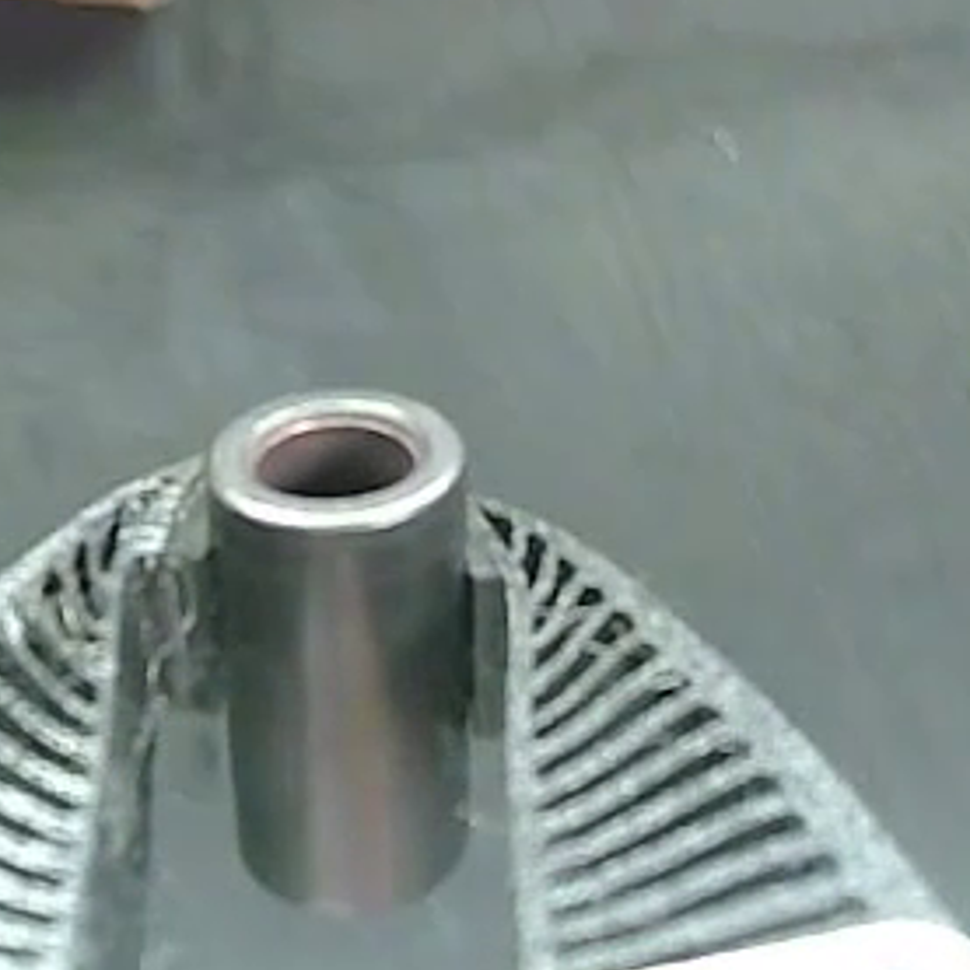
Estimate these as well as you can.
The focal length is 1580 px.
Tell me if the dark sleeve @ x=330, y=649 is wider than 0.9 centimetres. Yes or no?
yes
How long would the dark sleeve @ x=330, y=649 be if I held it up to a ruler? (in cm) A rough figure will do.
4 centimetres
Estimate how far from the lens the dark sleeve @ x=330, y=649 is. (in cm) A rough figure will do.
12 centimetres
